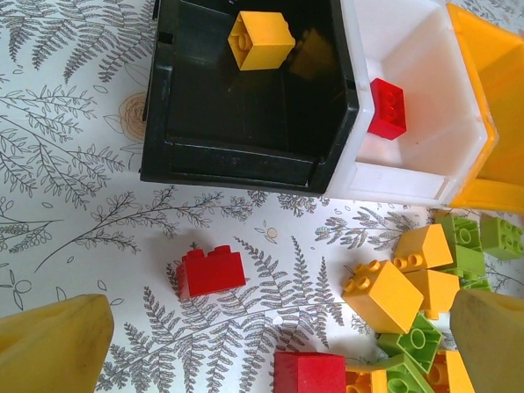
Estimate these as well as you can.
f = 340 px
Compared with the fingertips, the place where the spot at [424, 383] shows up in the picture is lower.
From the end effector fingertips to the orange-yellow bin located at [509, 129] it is 0.37 m.
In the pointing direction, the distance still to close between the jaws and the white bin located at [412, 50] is 0.28 m.
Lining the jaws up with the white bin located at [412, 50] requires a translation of 0.13 m to the right and 0.04 m up.
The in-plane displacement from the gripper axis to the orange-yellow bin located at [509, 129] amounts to 0.24 m to the right and 0.03 m down.
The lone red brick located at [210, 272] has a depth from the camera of 0.19 m.
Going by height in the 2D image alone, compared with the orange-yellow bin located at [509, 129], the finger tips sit lower.
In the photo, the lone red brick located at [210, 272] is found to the left of the gripper.
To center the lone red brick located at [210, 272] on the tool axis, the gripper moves 0.04 m to the left and 0.05 m down.
